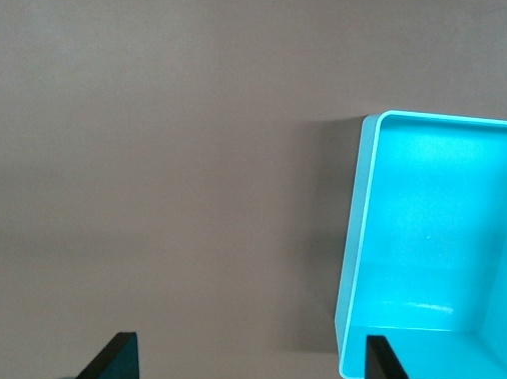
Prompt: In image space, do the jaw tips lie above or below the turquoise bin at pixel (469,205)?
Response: below

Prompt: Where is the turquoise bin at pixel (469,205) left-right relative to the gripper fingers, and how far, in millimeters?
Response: 267 millimeters right

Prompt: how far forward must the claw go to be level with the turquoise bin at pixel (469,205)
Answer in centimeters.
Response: roughly 35.5 centimeters

